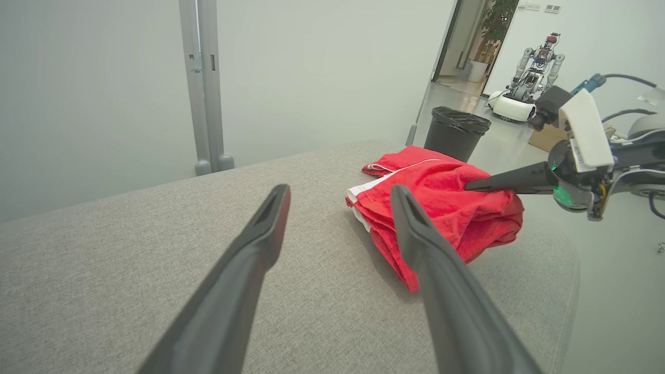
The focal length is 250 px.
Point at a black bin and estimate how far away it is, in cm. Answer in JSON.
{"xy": [456, 133], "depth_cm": 119.6}
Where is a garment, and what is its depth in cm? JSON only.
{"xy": [441, 202], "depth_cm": 28.2}
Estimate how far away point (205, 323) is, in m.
0.06
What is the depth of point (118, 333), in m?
0.19
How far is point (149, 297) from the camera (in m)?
0.21
